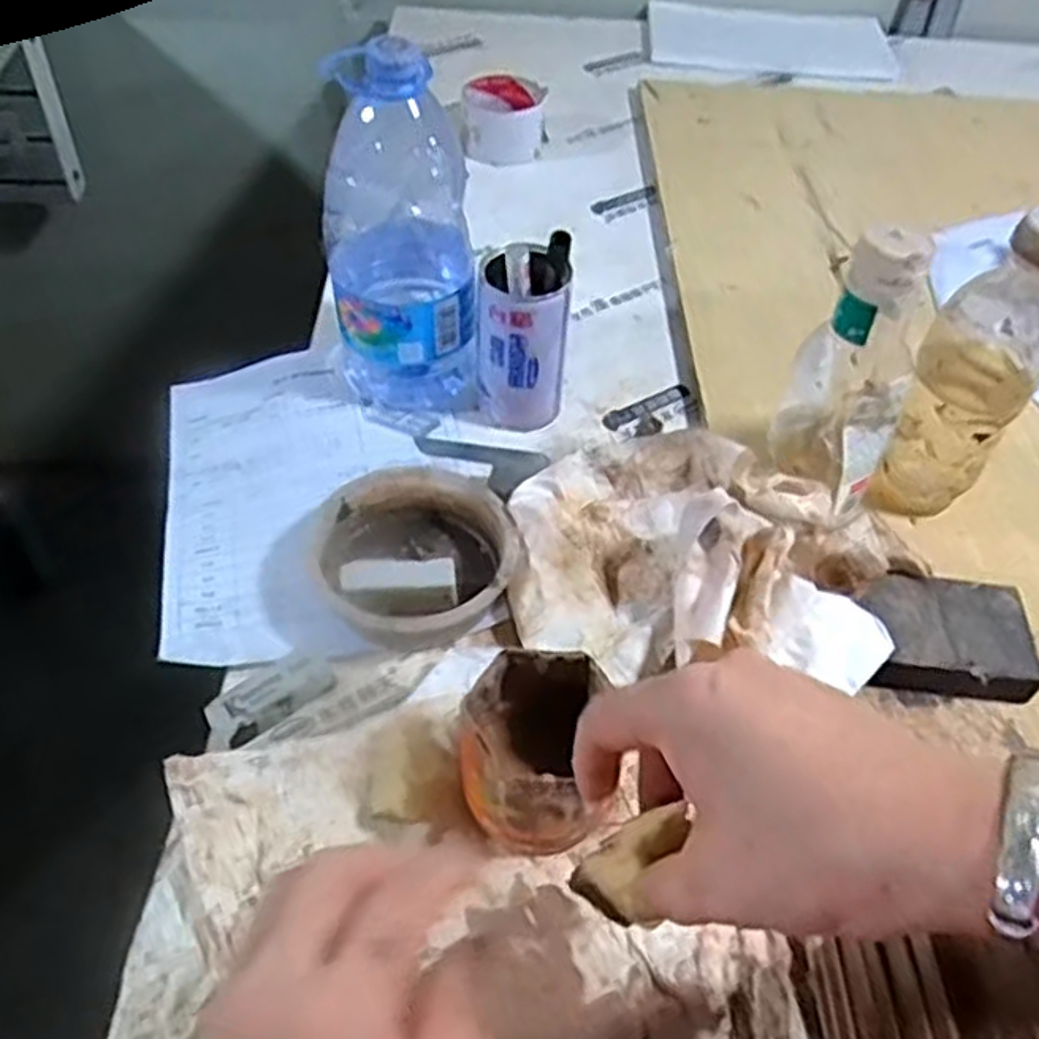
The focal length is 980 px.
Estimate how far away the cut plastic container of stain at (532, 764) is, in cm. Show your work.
Edges: (532, 649), (532, 855)
Real span ≈ 10.6 cm
Span in the image = 855 - 649 = 206 px
Depth = focal length * real span / span in the image = 980 * 10.6 / 206 = 50.4 cm
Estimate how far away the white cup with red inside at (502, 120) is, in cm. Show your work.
Edges: (502, 73), (502, 165)
Real span ≈ 9.4 cm
Span in the image = 165 - 73 = 92 px
Depth = focal length * real span / span in the image = 980 * 9.4 / 92 = 100.1 cm
